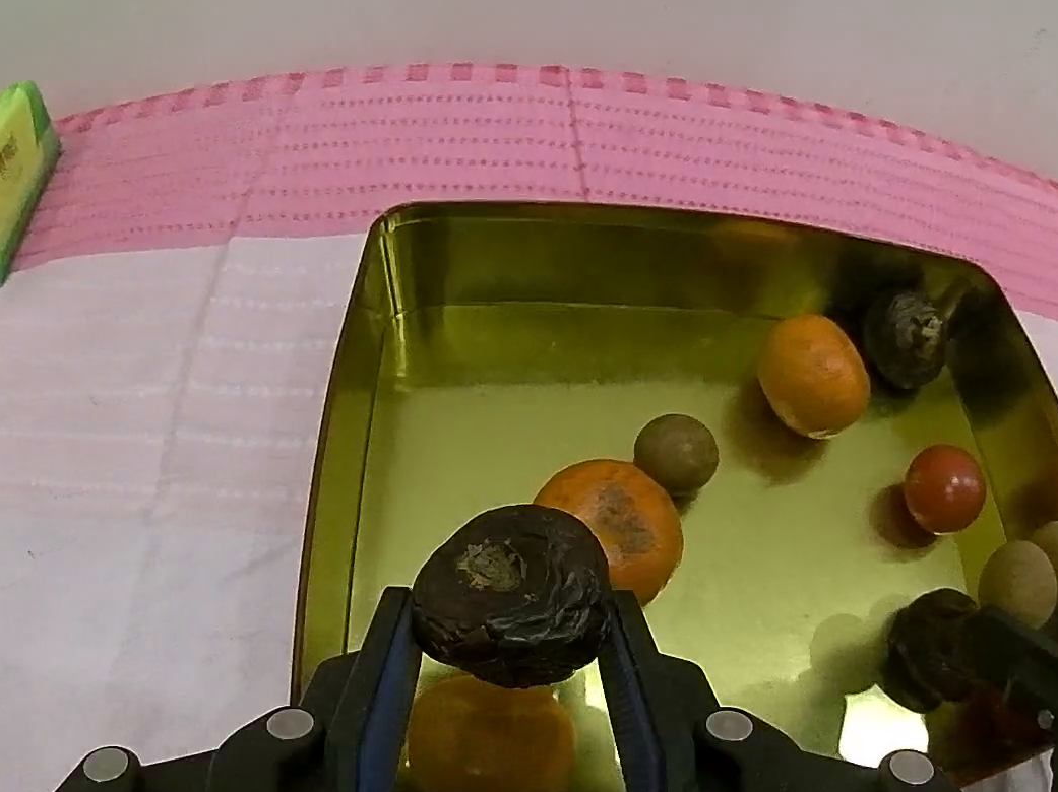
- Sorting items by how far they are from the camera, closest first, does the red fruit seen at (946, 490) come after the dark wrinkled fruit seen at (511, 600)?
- Yes.
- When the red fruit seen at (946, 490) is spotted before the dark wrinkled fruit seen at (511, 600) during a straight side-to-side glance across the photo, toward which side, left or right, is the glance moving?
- Left.
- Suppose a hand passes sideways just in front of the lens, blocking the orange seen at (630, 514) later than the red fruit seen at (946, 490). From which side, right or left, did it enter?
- Right.
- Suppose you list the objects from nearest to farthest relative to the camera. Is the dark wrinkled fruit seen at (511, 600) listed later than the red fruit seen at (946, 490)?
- No.
